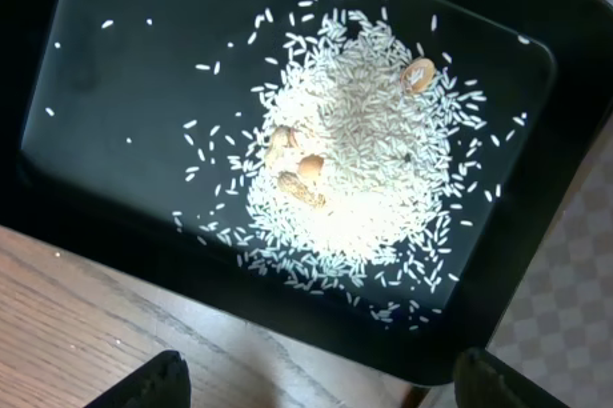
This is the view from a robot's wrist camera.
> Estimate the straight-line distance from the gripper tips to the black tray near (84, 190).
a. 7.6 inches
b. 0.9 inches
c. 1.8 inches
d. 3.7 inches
a.
